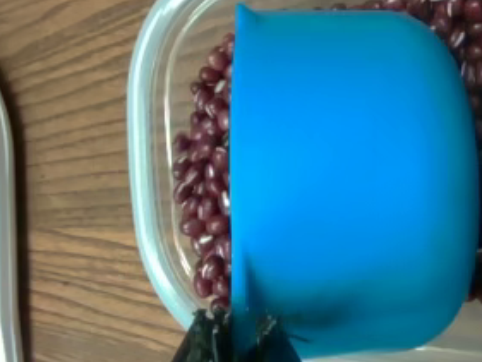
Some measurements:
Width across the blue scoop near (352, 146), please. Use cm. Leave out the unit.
4.8

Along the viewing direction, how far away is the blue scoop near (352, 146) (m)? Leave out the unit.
0.103

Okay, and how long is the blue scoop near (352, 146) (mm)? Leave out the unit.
72

